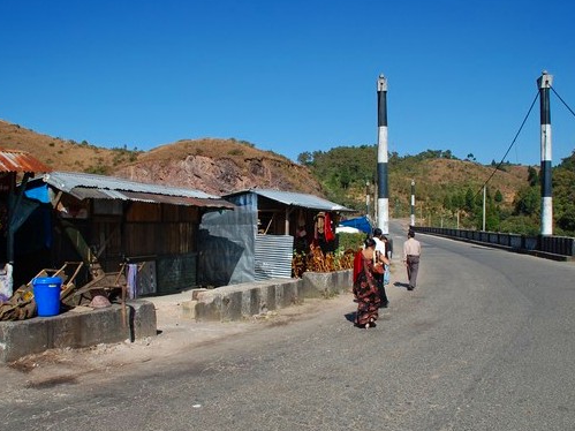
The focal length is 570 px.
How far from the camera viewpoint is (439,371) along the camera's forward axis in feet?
22.3

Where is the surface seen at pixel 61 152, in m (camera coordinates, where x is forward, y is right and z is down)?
(58.41, -23.26, -6.46)

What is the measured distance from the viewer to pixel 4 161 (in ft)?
31.6

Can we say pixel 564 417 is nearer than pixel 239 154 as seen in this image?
Yes

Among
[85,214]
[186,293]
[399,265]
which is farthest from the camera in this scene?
[399,265]

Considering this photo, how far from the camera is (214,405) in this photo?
5.58 meters

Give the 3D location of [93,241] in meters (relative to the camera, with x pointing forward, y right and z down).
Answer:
(12.65, -4.32, 0.58)

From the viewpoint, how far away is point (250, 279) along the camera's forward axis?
1640 centimetres

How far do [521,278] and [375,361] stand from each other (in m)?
12.8

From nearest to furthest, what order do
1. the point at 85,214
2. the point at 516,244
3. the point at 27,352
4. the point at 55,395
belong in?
the point at 55,395, the point at 27,352, the point at 85,214, the point at 516,244

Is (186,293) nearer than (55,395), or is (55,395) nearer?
(55,395)

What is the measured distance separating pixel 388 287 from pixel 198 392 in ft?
37.8

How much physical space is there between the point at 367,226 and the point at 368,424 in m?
32.2

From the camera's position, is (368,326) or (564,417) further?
(368,326)

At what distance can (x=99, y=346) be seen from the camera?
27.3ft

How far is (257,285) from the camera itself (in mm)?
12517

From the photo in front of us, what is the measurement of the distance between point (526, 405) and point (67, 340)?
5979 mm

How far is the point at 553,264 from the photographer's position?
24.2m

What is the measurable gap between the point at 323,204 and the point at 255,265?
4446 millimetres

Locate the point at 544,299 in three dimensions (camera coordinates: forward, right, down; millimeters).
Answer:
(13387, 6072, 1975)

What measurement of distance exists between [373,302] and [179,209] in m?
7.39

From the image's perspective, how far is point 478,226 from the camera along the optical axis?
7896 cm

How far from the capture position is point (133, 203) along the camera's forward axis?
45.1 feet
